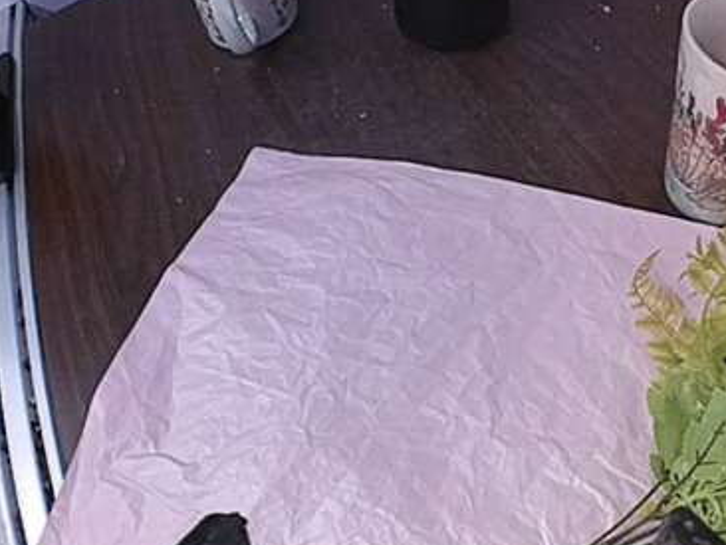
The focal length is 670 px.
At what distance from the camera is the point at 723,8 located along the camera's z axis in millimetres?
329

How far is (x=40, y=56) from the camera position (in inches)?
25.20

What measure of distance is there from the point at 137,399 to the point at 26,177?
0.269 metres

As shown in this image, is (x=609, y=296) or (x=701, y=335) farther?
(x=609, y=296)

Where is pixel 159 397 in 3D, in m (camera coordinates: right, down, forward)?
(-0.124, 0.078, 0.396)

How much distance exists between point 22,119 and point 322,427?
439mm

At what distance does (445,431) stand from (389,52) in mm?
322

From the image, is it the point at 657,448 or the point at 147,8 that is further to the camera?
the point at 147,8

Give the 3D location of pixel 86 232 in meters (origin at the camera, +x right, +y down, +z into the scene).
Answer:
(-0.216, -0.026, 0.496)

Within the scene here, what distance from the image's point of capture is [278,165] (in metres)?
0.493

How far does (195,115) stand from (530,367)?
1.120ft

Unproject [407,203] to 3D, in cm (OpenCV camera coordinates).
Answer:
(3.0, -4.6, 44.7)

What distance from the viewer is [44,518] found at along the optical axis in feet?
1.253

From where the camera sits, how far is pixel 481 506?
343mm

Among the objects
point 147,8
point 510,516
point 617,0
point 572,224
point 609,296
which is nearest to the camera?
point 510,516

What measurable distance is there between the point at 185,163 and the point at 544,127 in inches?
10.89

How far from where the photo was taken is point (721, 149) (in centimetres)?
33.7

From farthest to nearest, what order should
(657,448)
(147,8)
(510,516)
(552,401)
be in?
(147,8), (552,401), (510,516), (657,448)

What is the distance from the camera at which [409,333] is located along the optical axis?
1.310 feet

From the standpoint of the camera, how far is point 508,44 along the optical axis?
0.521 meters

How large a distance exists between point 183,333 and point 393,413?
0.467 ft

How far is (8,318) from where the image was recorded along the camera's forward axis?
46.8cm

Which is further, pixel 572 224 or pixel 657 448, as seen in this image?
pixel 572 224
